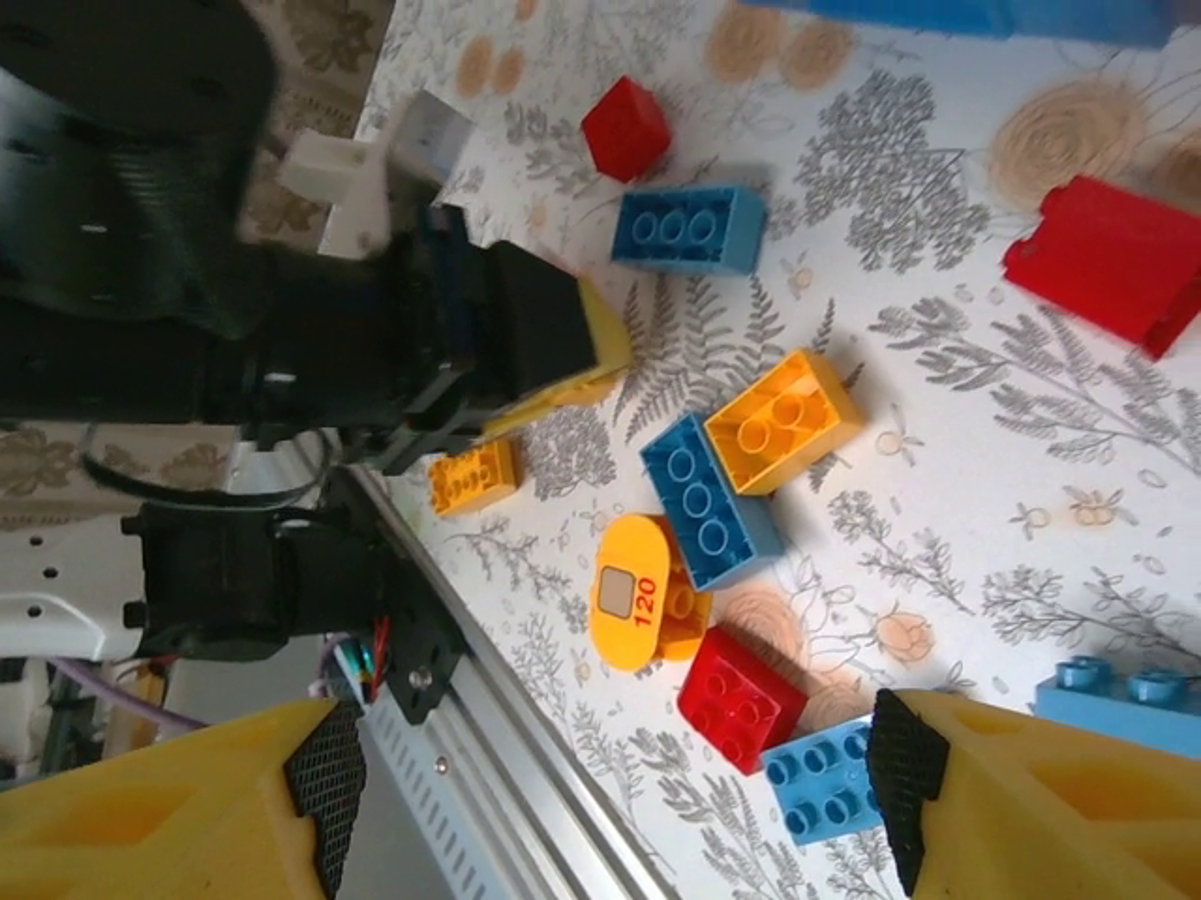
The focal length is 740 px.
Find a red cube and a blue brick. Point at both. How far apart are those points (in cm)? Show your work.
Red cube: at (627, 132), depth ~ 32.7 cm
Blue brick: at (723, 529), depth ~ 27.4 cm
Gap across the image ~ 17.5 cm
Depth gap = 32.7 - 27.4 = 5.3 cm
Distance = sqrt(gap across the image**2 + depth gap**2) = sqrt(17.5**2 + 5.3**2) = 18.3 cm
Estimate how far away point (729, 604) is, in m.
0.29
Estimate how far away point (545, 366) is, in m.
0.25
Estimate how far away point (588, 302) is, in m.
0.27
